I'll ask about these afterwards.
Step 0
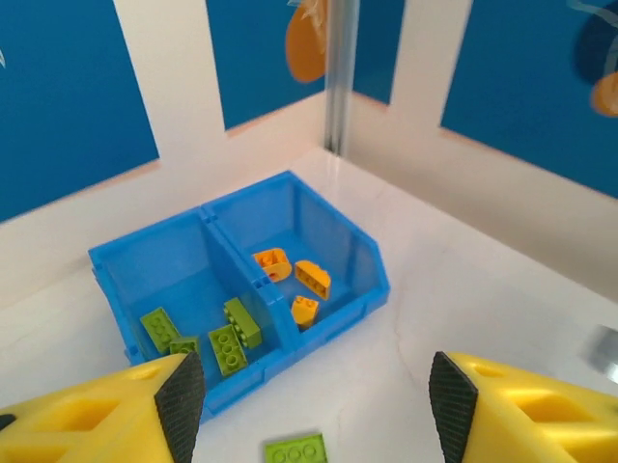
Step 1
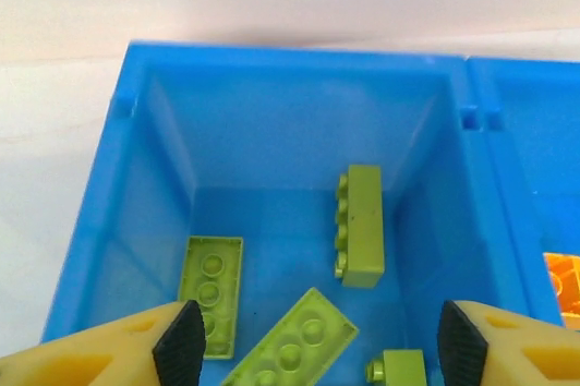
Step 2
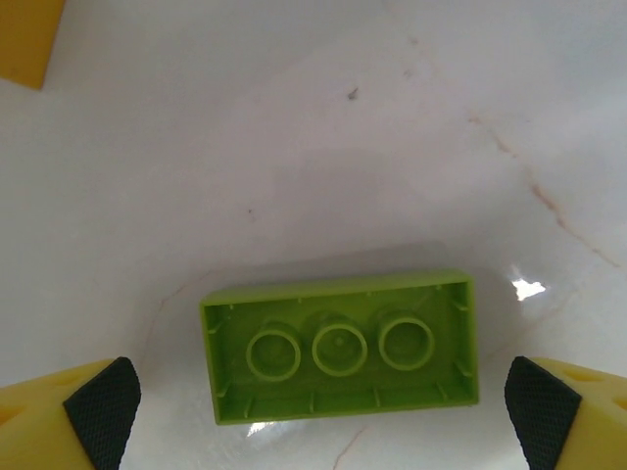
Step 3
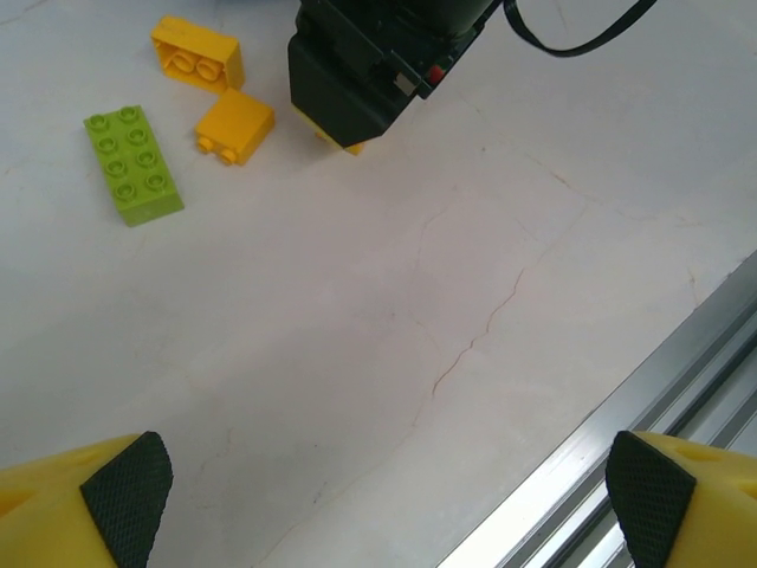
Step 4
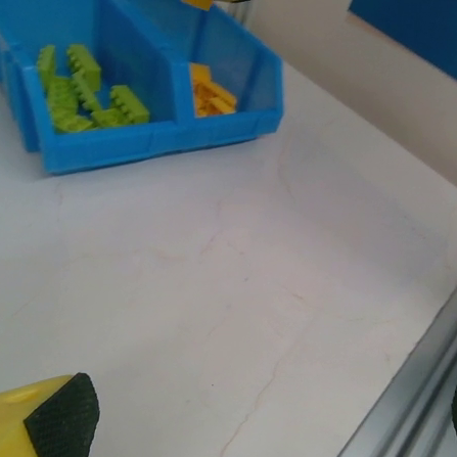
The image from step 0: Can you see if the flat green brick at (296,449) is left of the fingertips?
Yes.
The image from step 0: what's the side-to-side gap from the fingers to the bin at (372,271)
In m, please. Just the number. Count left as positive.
-0.078
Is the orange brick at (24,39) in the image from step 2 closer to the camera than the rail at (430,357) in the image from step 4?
Yes.
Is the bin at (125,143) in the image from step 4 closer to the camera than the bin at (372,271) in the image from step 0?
Yes.
